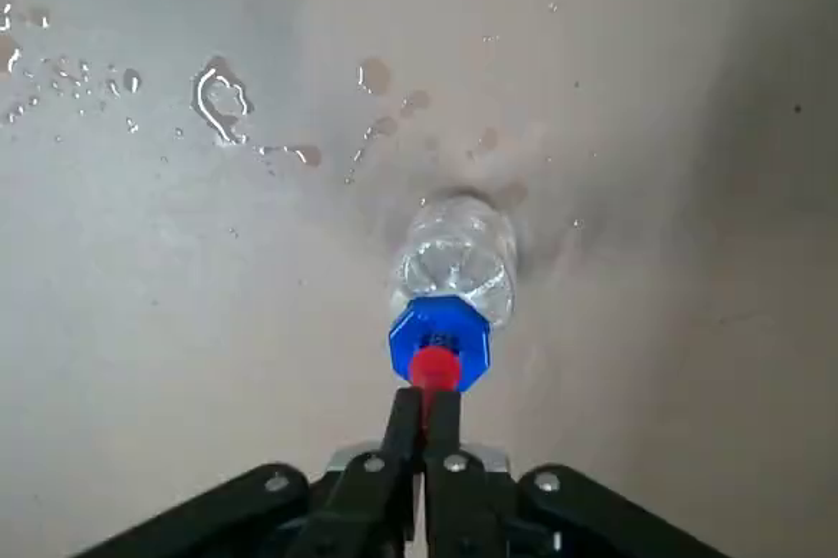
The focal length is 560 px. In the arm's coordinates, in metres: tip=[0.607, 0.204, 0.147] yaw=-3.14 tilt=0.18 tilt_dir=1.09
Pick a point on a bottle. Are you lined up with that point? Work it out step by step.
Bottle: pixel (454, 276)
Where the gripper would land: (468, 250)
Gap right in the picture ≈ -0.001 m
Gap up in the picture ≈ 0.013 m, after correcting for the viewing angle (in raw pixels, the point is below the landing spot)
Picture right, in the arm's axes = (cos(yaw), sin(yaw)) = (cos(-3.14), sin(-3.14)) = (-1.000, -0.002)
Picture up, in the arm's axes = (-sin(yaw), cos(yaw)) = (0.002, -1.000)
Move = gap right * picture right + gap up * picture up = -0.001 * (-1.000, -0.002) + 0.013 * (0.002, -1.000) = (0.001, -0.013) m
Goal = tip + move = (0.607, 0.204) + (0.001, -0.013) = (0.608, 0.191) m
Length of the move = sqrt(0.001^2 + (-0.013)^2) = 0.013 m
Lined up (within 0.02 m)? 0.013 < 0.02, so yes
